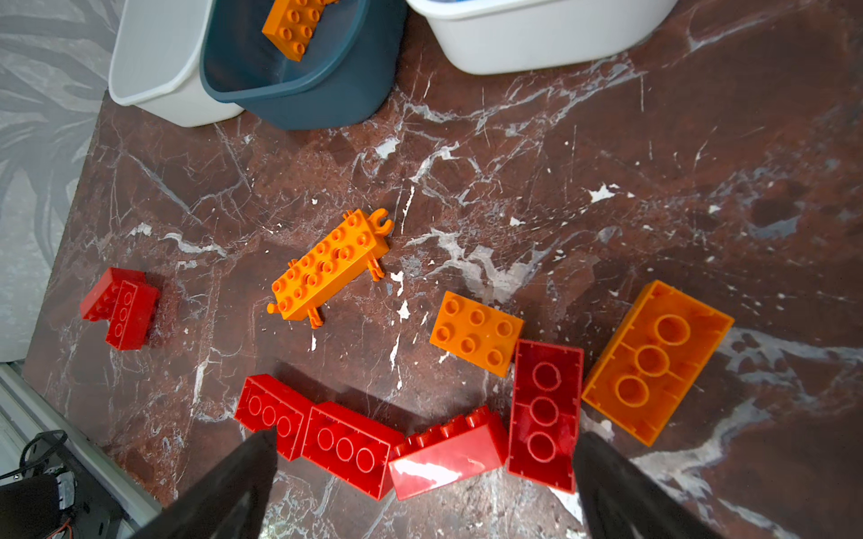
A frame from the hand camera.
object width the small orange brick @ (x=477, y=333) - 32mm
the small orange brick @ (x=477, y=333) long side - 47mm
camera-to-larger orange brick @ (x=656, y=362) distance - 143mm
